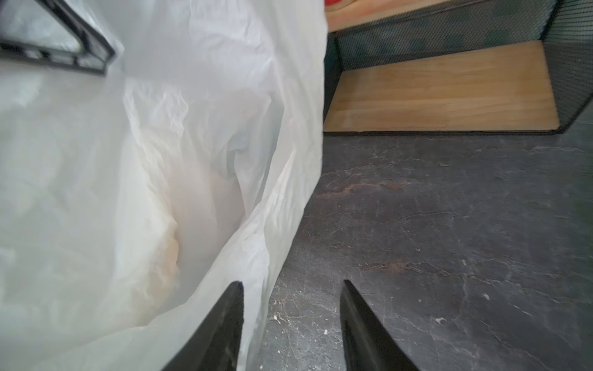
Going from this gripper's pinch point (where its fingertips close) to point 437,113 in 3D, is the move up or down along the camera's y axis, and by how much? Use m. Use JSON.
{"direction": "up", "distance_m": 0.138}

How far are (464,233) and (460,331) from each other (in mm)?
90

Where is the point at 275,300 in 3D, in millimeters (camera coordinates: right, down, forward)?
(-20, 149, 268)

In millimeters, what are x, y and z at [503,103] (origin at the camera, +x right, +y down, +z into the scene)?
(277, -90, 269)

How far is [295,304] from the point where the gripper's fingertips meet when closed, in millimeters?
189

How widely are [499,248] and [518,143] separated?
0.132 metres

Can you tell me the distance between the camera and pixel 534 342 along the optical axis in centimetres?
17.1

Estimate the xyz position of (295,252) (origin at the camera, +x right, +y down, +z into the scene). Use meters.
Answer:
(0.005, 0.098, 0.291)

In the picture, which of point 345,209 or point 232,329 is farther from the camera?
point 345,209

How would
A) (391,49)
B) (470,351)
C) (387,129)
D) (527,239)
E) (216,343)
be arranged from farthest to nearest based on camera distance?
(391,49) > (387,129) > (527,239) > (470,351) > (216,343)

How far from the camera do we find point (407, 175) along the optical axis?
0.936 feet

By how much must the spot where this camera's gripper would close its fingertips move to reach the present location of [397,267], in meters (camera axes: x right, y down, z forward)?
(0.121, 0.045, 0.141)

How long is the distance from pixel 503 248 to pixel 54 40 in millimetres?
378

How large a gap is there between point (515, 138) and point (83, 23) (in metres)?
0.416

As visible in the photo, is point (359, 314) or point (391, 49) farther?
point (391, 49)

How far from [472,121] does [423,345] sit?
0.852 ft

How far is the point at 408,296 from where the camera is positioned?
0.715 ft

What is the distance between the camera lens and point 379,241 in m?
0.256

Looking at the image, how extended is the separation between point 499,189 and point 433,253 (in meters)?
0.104

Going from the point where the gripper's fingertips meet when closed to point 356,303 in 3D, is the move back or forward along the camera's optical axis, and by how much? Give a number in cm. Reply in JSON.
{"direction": "back", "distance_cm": 1.8}

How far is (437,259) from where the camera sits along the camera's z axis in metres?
0.224

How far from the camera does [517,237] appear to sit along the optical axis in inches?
8.19

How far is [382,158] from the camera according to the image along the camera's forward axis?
12.35 inches

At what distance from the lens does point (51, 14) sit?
0.344 ft

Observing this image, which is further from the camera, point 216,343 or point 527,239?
point 527,239

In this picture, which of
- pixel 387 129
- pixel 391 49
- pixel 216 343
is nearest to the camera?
pixel 216 343

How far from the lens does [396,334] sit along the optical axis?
0.206 m
